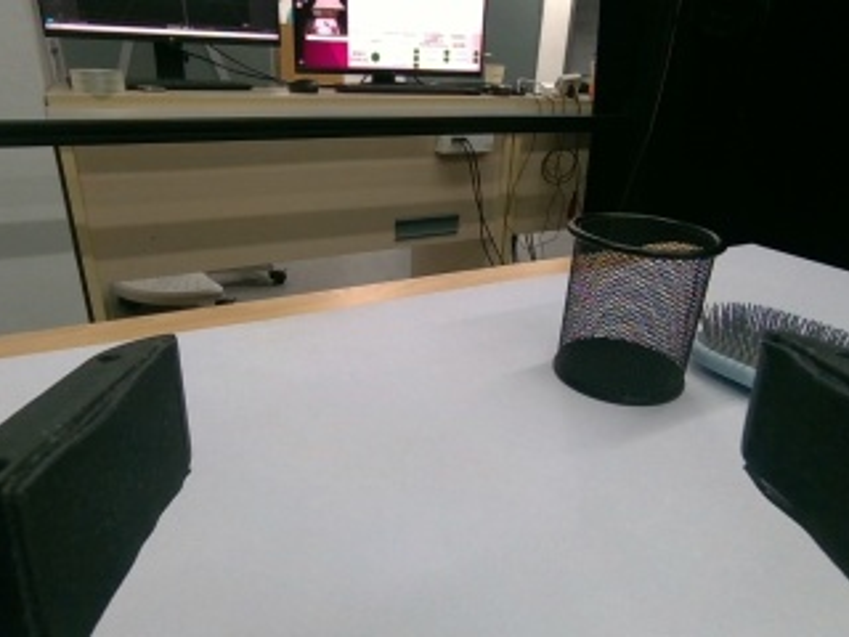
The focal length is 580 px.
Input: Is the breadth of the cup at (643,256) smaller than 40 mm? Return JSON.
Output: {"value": false}
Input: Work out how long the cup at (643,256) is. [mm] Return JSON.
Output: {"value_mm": 123}
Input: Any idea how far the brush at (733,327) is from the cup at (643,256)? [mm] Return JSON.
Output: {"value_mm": 142}
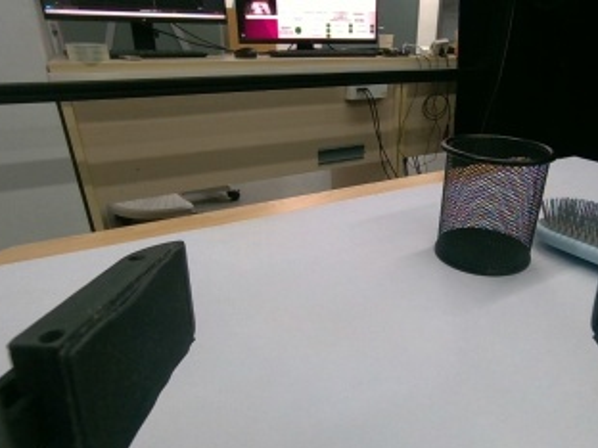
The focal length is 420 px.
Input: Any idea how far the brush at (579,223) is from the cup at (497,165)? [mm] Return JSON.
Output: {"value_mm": 139}
